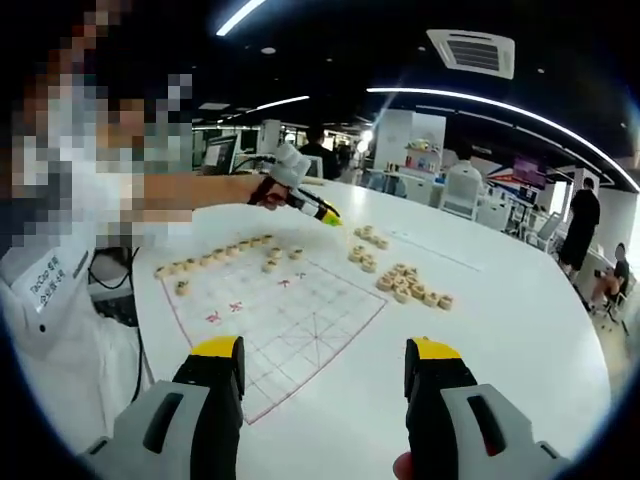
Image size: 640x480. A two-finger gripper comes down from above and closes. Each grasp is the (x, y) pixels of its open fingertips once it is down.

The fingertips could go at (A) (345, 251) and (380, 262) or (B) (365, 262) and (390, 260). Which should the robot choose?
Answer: A

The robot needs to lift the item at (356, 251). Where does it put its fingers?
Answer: [[342, 258], [378, 260]]

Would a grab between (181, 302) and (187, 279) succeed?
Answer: Yes

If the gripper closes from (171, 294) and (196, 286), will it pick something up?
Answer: Yes

